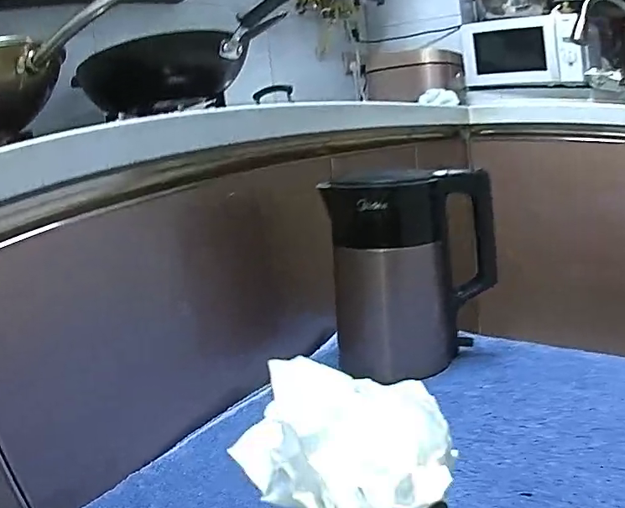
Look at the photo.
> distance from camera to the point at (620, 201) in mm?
roughly 1043 mm
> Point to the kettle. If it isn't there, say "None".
(402, 274)
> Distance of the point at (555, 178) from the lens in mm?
roughly 1130 mm
